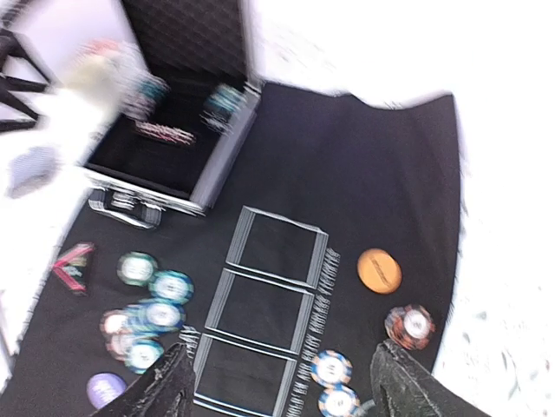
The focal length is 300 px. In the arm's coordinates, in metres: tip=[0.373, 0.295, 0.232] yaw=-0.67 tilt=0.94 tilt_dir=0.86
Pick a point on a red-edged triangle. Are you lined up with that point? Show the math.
Red-edged triangle: pixel (70, 267)
Where the gripper would land if it went straight down: (273, 355)
Gap right in the picture ≈ -0.267 m
Gap up in the picture ≈ 0.089 m
Picture right, in the arm's axes = (cos(yaw), sin(yaw)) = (cos(-0.67), sin(-0.67)) = (0.784, -0.621)
Picture up, in the arm's axes = (-sin(yaw), cos(yaw)) = (0.621, 0.784)
Move = gap right × picture right + gap up × picture up = -0.267 × (0.784, -0.621) + 0.089 × (0.621, 0.784) = (-0.154, 0.236) m
Target = tip + move = (0.373, 0.295) + (-0.154, 0.236) = (0.219, 0.531) m
Length of the move = √((-0.154)² + 0.236²) = 0.282 m
Lined up (within 0.02 m)? 0.282 ≥ 0.02, so no
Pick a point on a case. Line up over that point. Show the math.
Case: pixel (195, 43)
Where the gripper would land if it went straight down: (273, 355)
Gap right in the picture ≈ -0.110 m
Gap up in the picture ≈ 0.390 m
Picture right, in the arm's axes = (cos(yaw), sin(yaw)) = (cos(-0.67), sin(-0.67)) = (0.784, -0.621)
Picture up, in the arm's axes = (-sin(yaw), cos(yaw)) = (0.621, 0.784)
Move = gap right × picture right + gap up × picture up = -0.110 × (0.784, -0.621) + 0.390 × (0.621, 0.784) = (0.156, 0.374) m
Target = tip + move = (0.373, 0.295) + (0.156, 0.374) = (0.529, 0.669) m
Length of the move = √(0.156² + 0.374²) = 0.405 m
Already lined up (within 0.02 m)? 0.405 ≥ 0.02, so no
